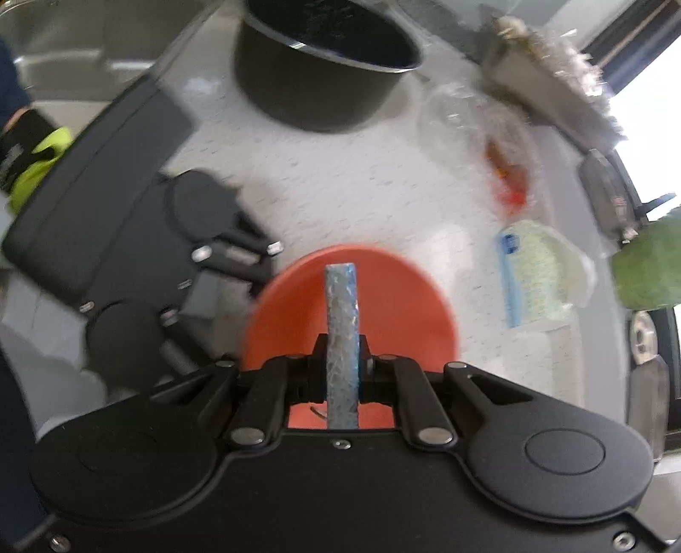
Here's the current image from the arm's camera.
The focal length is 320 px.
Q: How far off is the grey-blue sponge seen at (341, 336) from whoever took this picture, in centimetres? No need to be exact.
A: 10 cm
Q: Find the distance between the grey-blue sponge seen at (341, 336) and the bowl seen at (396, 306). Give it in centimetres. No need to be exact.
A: 12 cm
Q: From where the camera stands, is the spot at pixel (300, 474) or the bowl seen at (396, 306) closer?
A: The spot at pixel (300, 474)
